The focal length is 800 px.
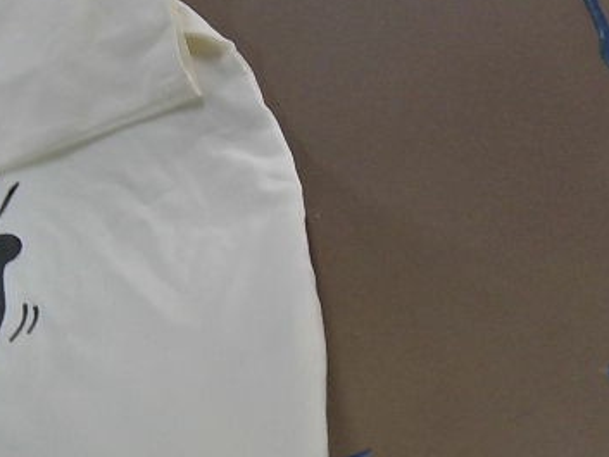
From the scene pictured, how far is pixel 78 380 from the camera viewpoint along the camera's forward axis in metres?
0.348

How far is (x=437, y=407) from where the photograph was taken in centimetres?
37.0

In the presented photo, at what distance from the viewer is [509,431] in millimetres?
360

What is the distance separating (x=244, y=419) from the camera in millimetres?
332

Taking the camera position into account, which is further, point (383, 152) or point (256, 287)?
point (383, 152)

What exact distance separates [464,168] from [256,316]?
0.129m

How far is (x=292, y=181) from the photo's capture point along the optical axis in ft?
1.207

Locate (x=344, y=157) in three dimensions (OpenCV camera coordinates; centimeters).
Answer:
(2.0, -3.5, 39.8)

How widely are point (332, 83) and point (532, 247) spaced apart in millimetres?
128

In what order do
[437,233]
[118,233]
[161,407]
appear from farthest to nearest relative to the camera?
[437,233]
[118,233]
[161,407]

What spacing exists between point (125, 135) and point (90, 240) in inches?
2.10

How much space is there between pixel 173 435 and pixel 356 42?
0.704 feet

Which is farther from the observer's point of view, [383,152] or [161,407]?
[383,152]

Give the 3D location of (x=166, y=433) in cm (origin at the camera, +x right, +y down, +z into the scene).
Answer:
(-5.8, 8.7, 33.6)

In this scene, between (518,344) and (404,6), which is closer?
(518,344)

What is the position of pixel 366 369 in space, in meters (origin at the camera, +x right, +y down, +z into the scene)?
(0.029, 0.067, 0.380)

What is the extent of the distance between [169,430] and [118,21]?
0.196 m

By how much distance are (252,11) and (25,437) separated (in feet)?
0.785

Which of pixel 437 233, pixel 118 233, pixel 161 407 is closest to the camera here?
pixel 161 407

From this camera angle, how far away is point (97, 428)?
341 mm

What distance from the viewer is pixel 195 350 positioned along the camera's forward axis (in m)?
0.344

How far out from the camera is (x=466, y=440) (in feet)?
1.192

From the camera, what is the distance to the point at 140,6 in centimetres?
38.6
